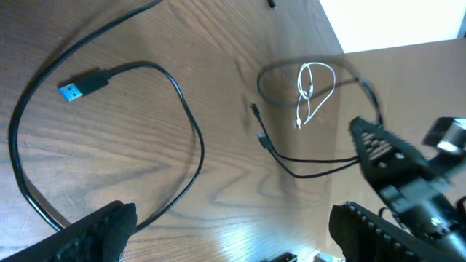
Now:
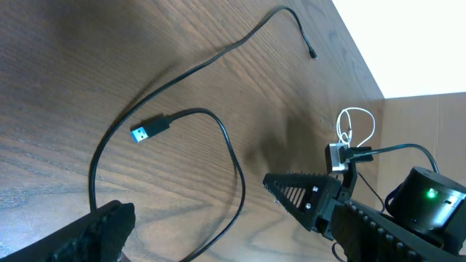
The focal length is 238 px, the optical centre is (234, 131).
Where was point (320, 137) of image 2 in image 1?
[281, 93]
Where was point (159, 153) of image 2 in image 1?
[100, 113]
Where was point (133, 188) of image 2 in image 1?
[73, 154]
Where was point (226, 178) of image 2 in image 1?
[184, 138]
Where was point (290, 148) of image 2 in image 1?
[250, 104]
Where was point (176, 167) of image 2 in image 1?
[123, 128]
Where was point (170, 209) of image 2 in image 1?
[122, 174]
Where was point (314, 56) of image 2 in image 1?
[273, 5]
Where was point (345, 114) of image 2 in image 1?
[306, 69]
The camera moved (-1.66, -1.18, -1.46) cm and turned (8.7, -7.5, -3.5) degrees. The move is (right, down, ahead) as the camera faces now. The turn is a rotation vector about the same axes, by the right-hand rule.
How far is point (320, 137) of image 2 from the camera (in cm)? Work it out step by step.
Match in image 1: (281, 93)
Lens distortion: small
Corrected for the turn = (281, 93) rotated by (-8.7, 7.5, 3.5) degrees = (315, 133)
Disparity in x = 315 - 320 = -5 px, too small to triangulate
Depth ~ 54.1 cm
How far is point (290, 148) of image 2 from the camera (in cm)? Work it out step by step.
Match in image 1: (250, 104)
Lens distortion: small
Corrected for the turn = (250, 104) rotated by (-8.7, 7.5, 3.5) degrees = (282, 142)
Disparity in x = 282 - 290 = -8 px, too small to triangulate
Depth ~ 44.7 cm
